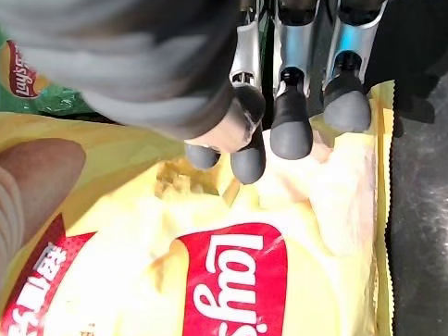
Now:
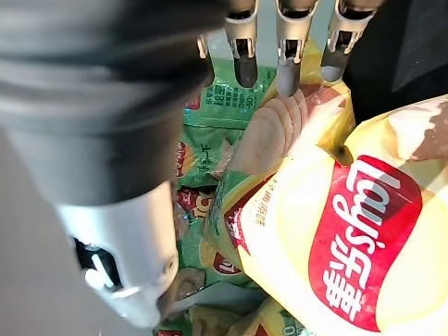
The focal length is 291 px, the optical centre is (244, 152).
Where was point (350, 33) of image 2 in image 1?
moved
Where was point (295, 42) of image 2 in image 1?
moved
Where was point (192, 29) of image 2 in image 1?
on the gripper
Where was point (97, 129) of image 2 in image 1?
moved
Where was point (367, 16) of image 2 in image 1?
on the gripper
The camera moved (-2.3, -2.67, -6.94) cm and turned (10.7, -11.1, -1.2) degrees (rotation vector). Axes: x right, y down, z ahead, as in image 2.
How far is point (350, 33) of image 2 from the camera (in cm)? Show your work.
Match in image 1: it moved, so can't triangulate
Depth ≈ 13.8 cm
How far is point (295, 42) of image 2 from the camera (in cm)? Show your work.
Match in image 1: it moved, so can't triangulate
Depth ≈ 15.3 cm
